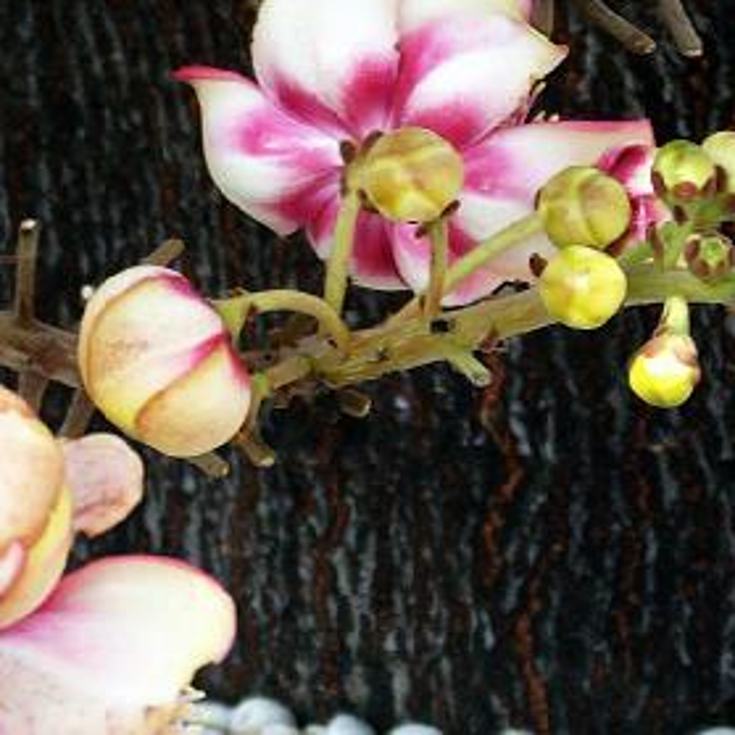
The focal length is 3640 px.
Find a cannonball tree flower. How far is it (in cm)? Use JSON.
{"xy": [393, 82], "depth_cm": 78.1}
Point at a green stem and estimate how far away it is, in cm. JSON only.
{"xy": [285, 304], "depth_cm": 73.1}
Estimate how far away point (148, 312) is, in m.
0.707
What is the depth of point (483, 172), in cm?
77.0
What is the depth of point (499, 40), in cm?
76.7
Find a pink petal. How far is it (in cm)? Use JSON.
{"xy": [528, 172], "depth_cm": 76.6}
